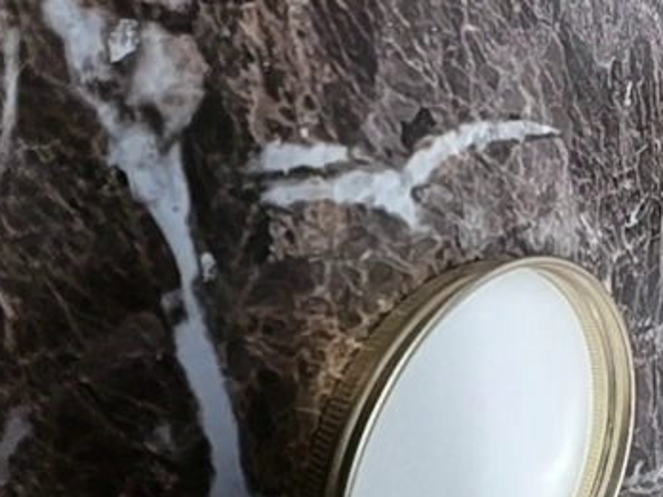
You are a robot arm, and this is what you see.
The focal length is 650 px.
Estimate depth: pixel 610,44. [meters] About 0.145 m.
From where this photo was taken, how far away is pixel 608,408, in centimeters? It's 14.0 cm away.
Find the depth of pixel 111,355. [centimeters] 8.0 cm from the camera.
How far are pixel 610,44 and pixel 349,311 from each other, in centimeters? It comes to 9.8 cm.
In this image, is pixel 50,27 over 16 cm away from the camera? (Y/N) N
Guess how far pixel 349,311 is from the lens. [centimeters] The depth is 10.2 cm.
